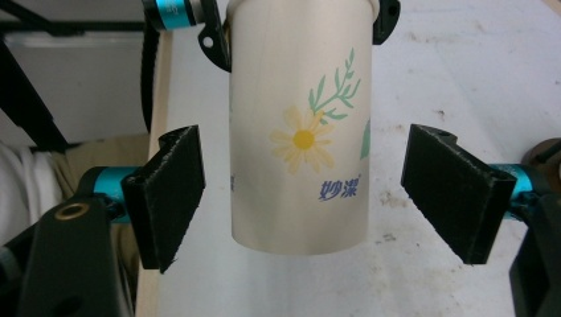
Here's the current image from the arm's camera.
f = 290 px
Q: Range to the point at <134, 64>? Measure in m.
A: 1.141 m
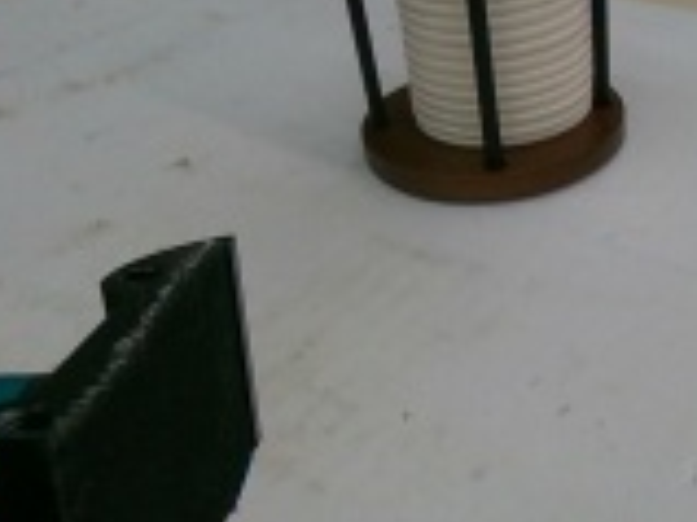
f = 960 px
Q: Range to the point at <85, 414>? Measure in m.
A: 0.077 m
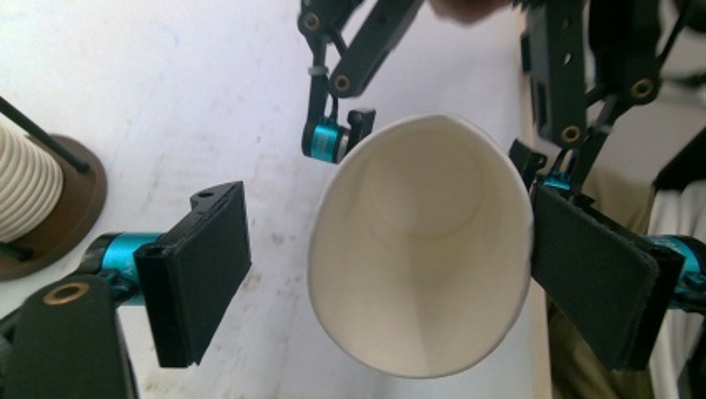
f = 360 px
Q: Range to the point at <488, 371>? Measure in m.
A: 0.204 m
